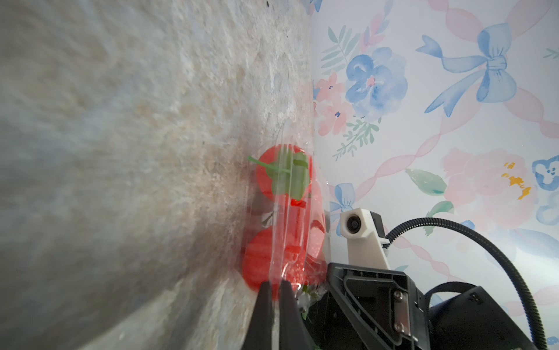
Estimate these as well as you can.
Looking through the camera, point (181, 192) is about 8 centimeters away.
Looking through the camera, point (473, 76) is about 42 centimeters away.
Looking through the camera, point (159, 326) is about 7 centimeters away.
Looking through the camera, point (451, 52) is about 43 centimeters away.
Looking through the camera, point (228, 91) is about 12 centimeters away.
